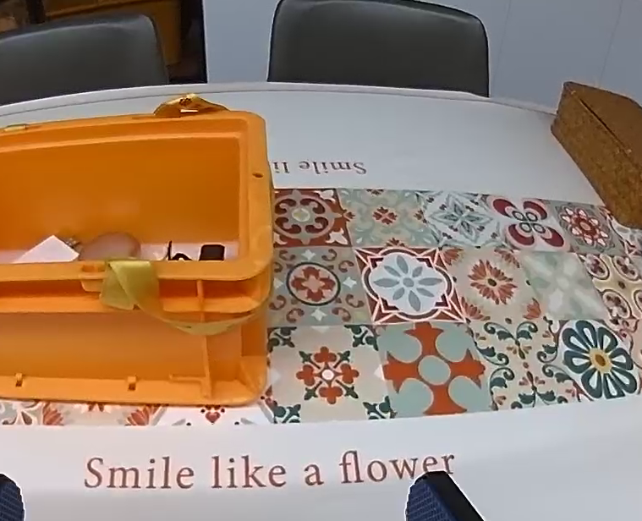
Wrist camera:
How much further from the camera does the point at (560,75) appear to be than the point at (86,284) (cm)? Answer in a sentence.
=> The point at (560,75) sits deeper in the scene than the point at (86,284), by 107.9 cm.
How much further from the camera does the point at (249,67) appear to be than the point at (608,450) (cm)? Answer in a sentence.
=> The point at (249,67) sits deeper in the scene than the point at (608,450), by 83.0 cm.
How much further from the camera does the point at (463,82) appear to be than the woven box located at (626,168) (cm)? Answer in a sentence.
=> The point at (463,82) sits deeper in the scene than the woven box located at (626,168), by 24.6 cm.
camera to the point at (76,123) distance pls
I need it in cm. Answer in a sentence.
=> In this image, the depth of the point at (76,123) is roughly 39.7 cm.
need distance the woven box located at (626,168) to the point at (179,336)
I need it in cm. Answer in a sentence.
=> A straight line from the woven box located at (626,168) to the point at (179,336) would be 61.4 cm long.
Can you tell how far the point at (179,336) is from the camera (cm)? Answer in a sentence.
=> The camera is separated from the point at (179,336) by 33.2 cm.
